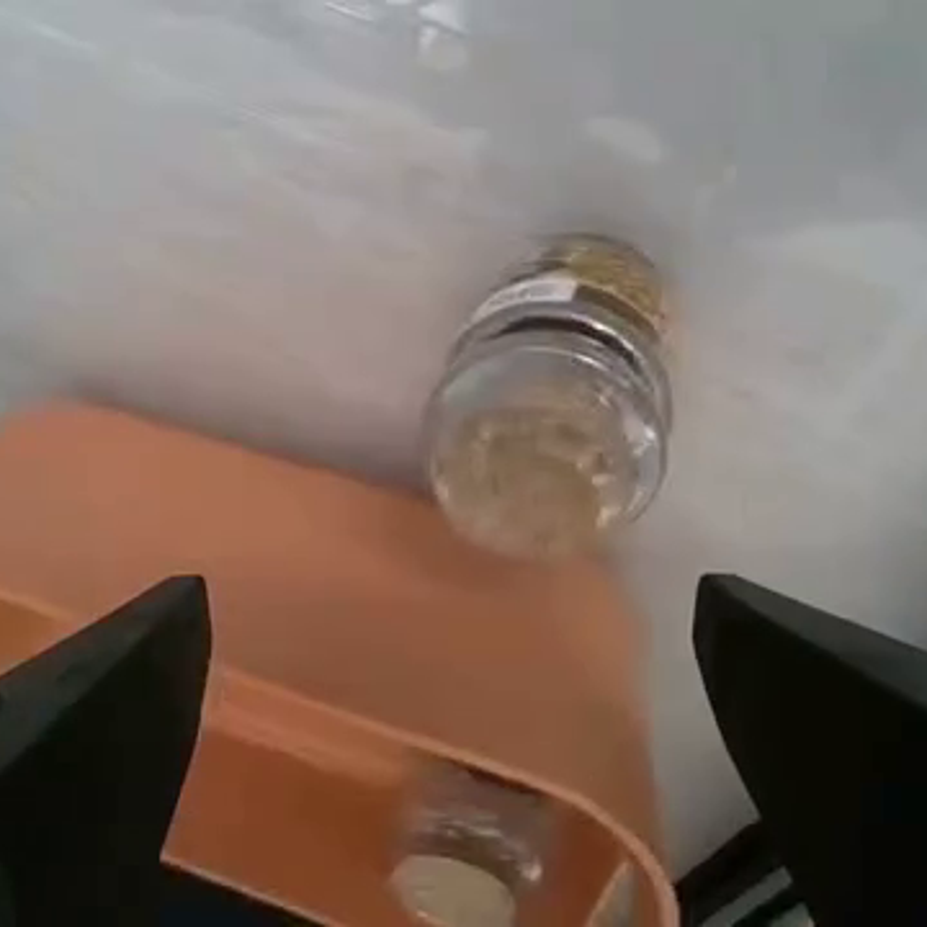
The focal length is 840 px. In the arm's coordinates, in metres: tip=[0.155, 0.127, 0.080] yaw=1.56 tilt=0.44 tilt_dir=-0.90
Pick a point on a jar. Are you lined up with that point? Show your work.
Jar: at (547, 421)
Where the gripper would land: (503, 491)
Offset right in the picture: about 0.005 m
Offset up in the picture: about 0.012 m
Picture right, in the arm's axes = (cos(yaw), sin(yaw)) = (cos(1.56), sin(1.56)) = (0.011, 1.000)
Picture up, in the arm's axes = (-sin(yaw), cos(yaw)) = (-1.000, 0.011)
Move = offset right * picture right + offset up * picture up = 0.005 * (0.011, 1.000) + 0.012 * (-1.000, 0.011) = (-0.012, 0.005) m
New position = tip + move = (0.155, 0.127) + (-0.012, 0.005) = (0.143, 0.132) m
Distance to move = sqrt((-0.012)^2 + 0.005^2) = 0.013 m
Lined up (within 0.02 m)? 0.013 < 0.02, so yes
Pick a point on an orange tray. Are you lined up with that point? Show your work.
Orange tray: at (413, 647)
Where the gripper would land: (503, 491)
Offset right in the picture: about -0.015 m
Offset up in the picture: about -0.045 m
Picture right, in the arm's axes = (cos(yaw), sin(yaw)) = (cos(1.56), sin(1.56)) = (0.011, 1.000)
Picture up, in the arm's axes = (-sin(yaw), cos(yaw)) = (-1.000, 0.011)
Move = offset right * picture right + offset up * picture up = -0.015 * (0.011, 1.000) + (-0.045) * (-1.000, 0.011) = (0.045, -0.015) m
New position = tip + move = (0.155, 0.127) + (0.045, -0.015) = (0.200, 0.112) m
Distance to move = sqrt(0.045^2 + (-0.015)^2) = 0.047 m
Lined up (within 0.02 m)? 0.047 >= 0.02, so no
